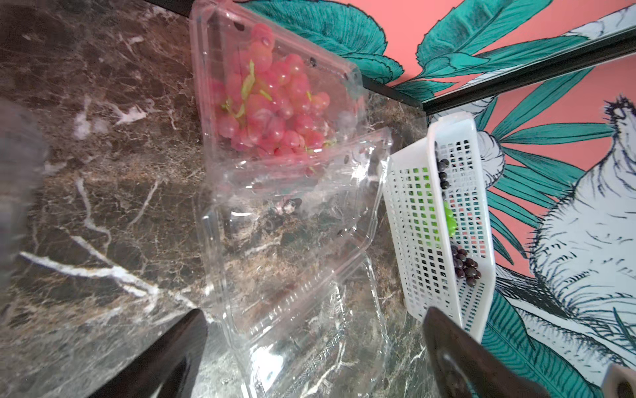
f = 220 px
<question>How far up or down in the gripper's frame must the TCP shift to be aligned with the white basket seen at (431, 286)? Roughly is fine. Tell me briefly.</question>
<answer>Shift 7in down.</answer>
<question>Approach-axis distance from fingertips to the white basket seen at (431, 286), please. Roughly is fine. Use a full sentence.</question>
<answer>For the fingertips to be even with the white basket seen at (431, 286), the arm must advance 7in.</answer>
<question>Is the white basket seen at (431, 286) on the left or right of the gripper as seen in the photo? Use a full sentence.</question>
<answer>In this image, the white basket seen at (431, 286) sits on the gripper's right.</answer>
